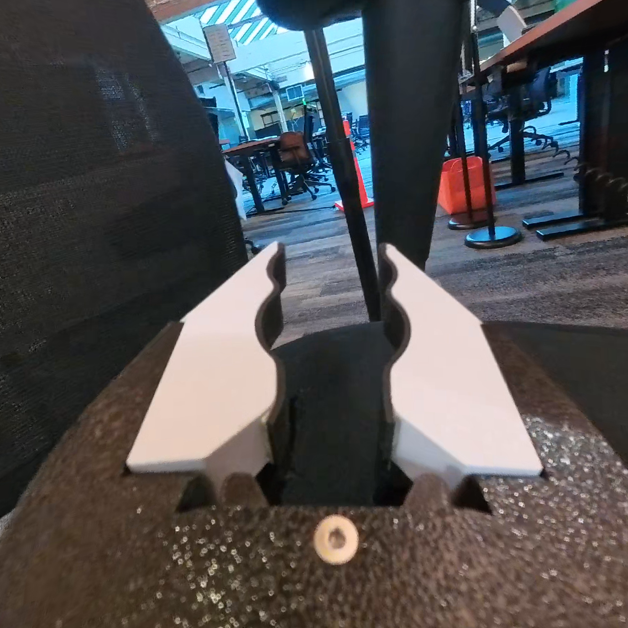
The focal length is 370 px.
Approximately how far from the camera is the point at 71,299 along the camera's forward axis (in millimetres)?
207

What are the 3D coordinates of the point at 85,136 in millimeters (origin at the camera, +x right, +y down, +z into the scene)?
(-122, -98, 197)

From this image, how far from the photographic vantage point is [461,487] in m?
0.07

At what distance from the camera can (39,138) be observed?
0.18m

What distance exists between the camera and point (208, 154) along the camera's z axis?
10.01 inches

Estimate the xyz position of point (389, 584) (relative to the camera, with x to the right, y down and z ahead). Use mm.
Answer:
(10, 33, 48)

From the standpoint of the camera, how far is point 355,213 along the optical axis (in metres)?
0.53

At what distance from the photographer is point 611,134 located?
4.155 ft

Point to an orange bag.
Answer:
(457, 185)

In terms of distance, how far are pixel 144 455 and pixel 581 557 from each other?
0.07 m

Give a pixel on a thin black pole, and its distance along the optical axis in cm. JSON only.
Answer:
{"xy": [340, 154], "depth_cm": 49.8}

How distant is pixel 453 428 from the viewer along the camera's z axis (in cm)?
6.9

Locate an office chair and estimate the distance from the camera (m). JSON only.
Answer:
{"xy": [605, 391], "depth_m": 0.161}

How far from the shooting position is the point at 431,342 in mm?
87
